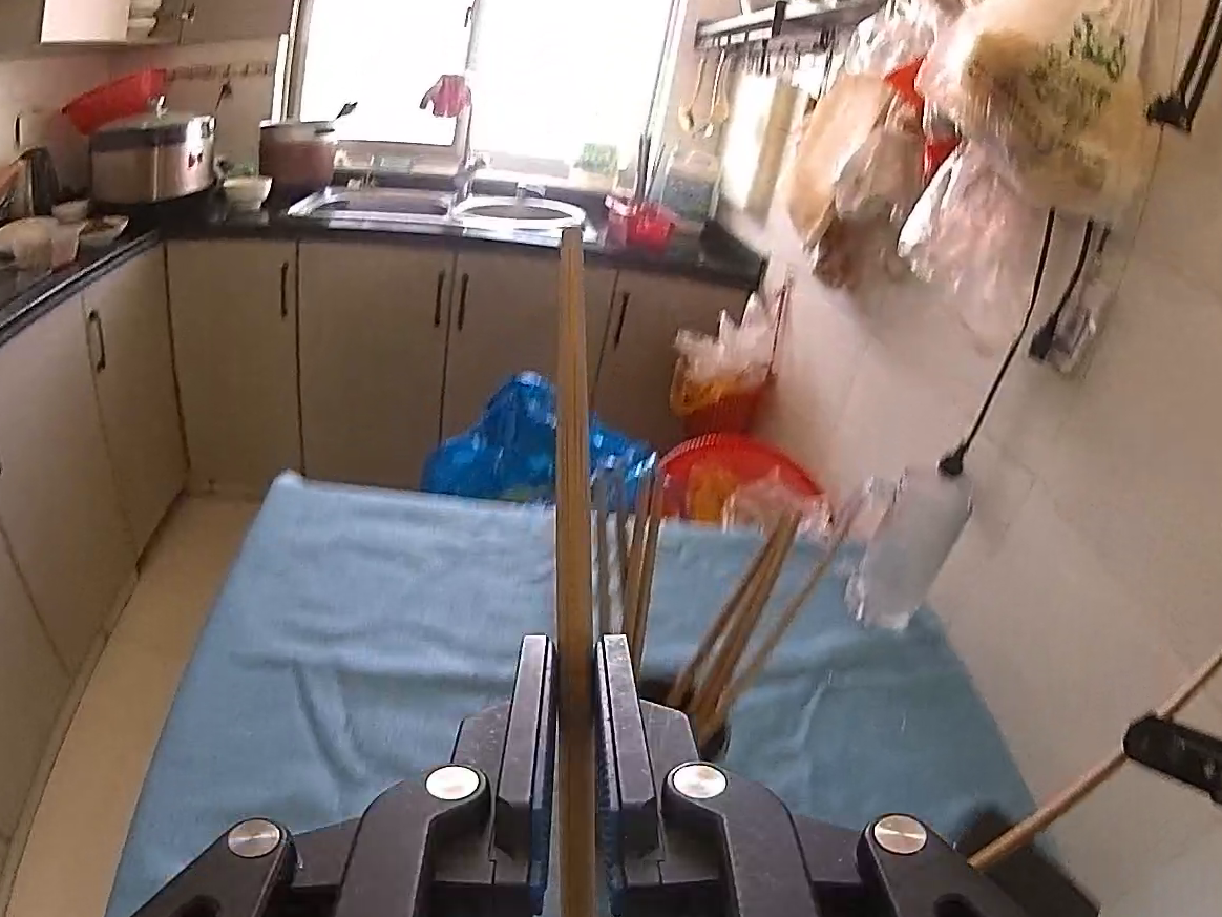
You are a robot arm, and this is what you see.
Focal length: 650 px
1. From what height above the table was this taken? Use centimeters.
roughly 38.5 cm
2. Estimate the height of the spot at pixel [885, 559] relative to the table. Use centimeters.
roughly 6.9 cm
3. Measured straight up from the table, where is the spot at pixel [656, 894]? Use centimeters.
roughly 31.2 cm
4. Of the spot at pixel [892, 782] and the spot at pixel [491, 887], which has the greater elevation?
the spot at pixel [491, 887]
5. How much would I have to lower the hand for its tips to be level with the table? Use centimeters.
roughly 28.5 cm
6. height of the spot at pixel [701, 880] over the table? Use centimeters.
roughly 31.4 cm
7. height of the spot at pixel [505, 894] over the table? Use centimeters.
roughly 30.6 cm
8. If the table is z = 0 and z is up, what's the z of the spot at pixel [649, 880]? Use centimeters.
roughly 31.3 cm
